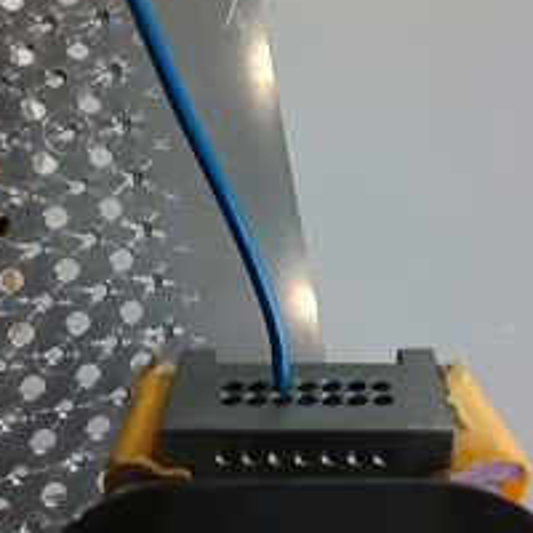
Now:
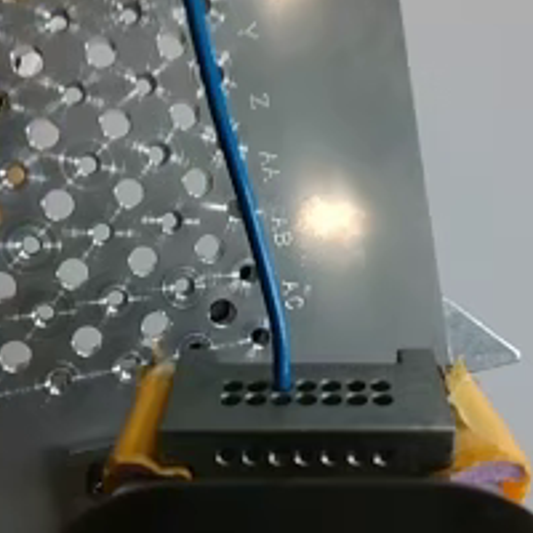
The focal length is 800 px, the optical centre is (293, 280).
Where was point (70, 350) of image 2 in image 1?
[29, 449]
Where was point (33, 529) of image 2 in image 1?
out of view
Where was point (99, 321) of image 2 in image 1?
[52, 425]
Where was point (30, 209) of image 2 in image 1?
out of view
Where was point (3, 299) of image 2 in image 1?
out of view
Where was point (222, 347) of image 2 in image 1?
hidden
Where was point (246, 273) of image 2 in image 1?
hidden
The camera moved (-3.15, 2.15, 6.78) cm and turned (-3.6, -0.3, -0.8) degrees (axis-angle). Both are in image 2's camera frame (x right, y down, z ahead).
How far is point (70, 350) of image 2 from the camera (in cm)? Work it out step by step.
Same point in image 1: (29, 449)
Lens distortion: small
With the camera's turn undone = (29, 449) rotated by (3.6, 0.3, 0.8) degrees = (35, 393)
Shift in y = 393 - 350 = 43 px
Pixels from centre = 393 - 280 = 113 px
Depth = (focal length * move down - pixels from centre * move ahead) / shift = (800 * 2.15 - 113 * 6.78) / 43 = (1720 - 766.14) / 43 = 953.86 / 43 = 22.2 cm
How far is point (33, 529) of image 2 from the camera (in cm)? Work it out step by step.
Same point in image 1: out of view, so can't triangulate
Depth by eye ~ 23.3 cm
